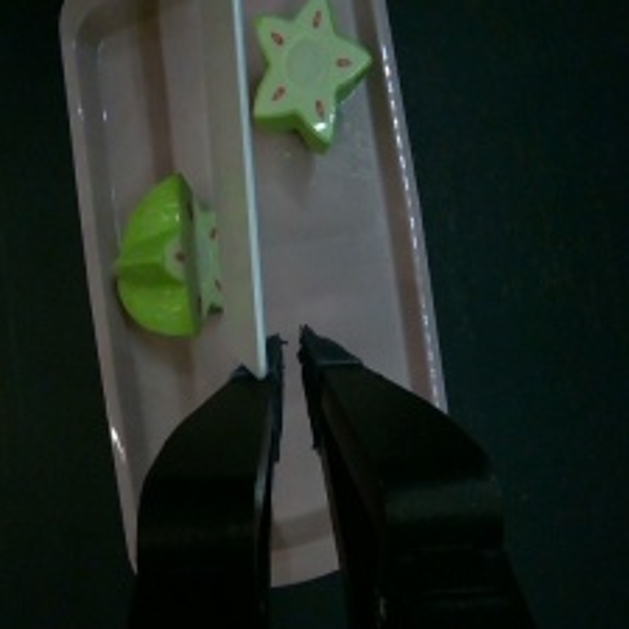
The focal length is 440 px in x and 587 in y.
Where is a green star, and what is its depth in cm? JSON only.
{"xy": [311, 68], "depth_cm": 17.4}
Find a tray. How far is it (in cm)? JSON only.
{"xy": [342, 247], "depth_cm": 20.0}
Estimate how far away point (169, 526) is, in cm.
7.1
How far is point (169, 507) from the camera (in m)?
0.07
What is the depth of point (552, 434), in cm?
19.6
